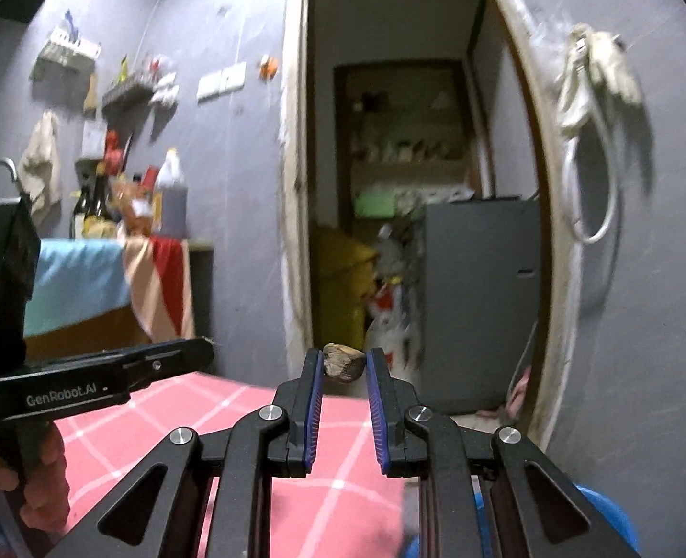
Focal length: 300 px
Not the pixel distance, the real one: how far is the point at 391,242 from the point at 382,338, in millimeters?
approximately 541 mm
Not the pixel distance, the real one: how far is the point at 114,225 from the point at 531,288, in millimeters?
approximately 1367 mm
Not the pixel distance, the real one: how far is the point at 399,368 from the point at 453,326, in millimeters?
approximately 669 mm
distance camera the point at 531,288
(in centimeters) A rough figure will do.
approximately 95 cm
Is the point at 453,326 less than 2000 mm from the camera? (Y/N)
Y
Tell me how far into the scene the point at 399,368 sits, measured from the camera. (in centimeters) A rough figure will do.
approximately 159 cm
